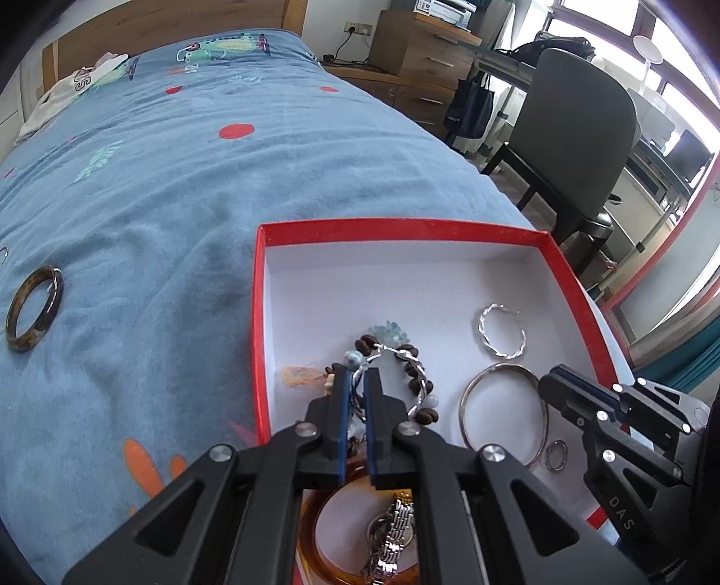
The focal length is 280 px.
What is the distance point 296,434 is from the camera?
0.244 feet

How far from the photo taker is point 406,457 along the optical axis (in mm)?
69

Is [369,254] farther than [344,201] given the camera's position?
No

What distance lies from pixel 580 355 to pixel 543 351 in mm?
30

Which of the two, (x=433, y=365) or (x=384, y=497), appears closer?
(x=384, y=497)

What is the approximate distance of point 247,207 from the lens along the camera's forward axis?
7.01 inches

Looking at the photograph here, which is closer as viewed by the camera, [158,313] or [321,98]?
[158,313]

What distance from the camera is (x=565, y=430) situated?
132 mm

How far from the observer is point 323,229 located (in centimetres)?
13.8

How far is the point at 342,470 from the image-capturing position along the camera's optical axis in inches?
2.59

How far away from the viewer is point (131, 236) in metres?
0.149

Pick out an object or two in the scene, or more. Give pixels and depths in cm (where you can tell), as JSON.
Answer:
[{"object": "twisted silver hoop", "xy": [421, 383]}, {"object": "red box", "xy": [405, 225], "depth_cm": 14.9}, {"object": "brown-green bangle", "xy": [32, 315]}]

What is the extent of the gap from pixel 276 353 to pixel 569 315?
19.6cm

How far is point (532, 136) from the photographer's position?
0.629 m

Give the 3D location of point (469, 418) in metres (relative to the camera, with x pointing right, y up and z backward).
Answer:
(0.061, -0.062, -0.131)

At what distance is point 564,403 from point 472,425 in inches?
2.15

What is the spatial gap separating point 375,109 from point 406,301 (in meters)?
0.415

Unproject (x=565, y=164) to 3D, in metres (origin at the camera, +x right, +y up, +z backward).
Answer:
(0.614, 0.406, -0.560)
